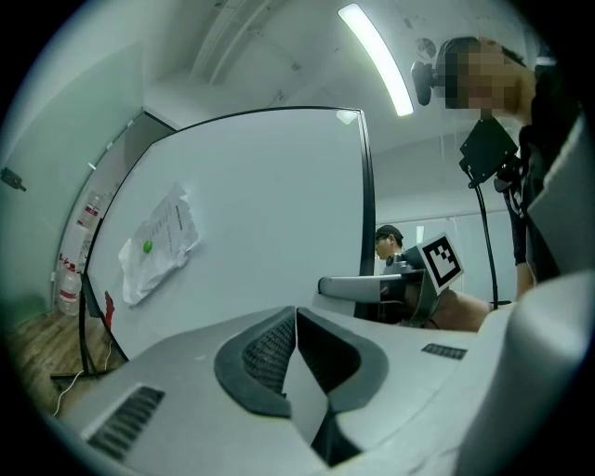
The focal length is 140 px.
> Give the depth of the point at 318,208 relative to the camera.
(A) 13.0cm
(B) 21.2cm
B
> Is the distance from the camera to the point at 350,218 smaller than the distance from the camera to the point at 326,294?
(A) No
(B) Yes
A
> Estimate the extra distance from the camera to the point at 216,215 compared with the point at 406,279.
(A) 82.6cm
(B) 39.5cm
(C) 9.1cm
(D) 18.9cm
C
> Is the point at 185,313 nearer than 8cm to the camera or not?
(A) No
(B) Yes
A
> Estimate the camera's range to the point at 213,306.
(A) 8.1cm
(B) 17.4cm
B
